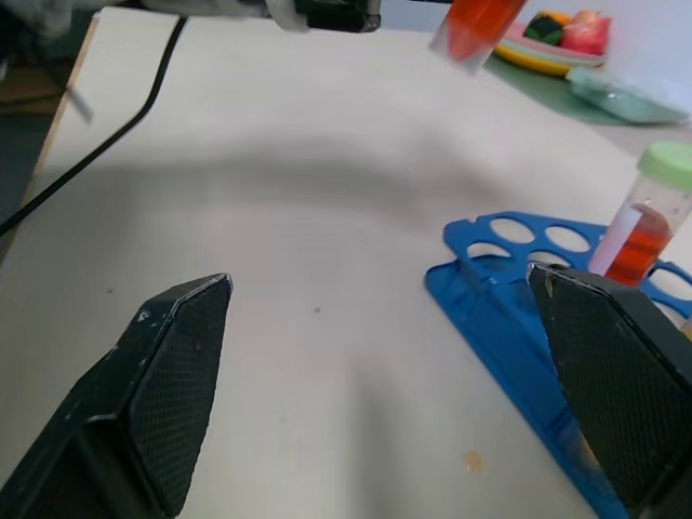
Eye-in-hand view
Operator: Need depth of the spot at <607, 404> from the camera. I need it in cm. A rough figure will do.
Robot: Its depth is about 7 cm.
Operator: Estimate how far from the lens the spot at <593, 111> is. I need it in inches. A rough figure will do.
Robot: Estimated at 24 in.
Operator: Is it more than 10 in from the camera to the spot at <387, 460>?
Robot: Nope
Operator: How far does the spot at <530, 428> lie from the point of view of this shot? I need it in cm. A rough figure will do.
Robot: Its depth is about 21 cm.
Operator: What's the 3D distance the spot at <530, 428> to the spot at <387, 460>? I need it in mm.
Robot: Best guess: 75 mm.
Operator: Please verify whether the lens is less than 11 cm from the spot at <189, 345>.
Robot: Yep
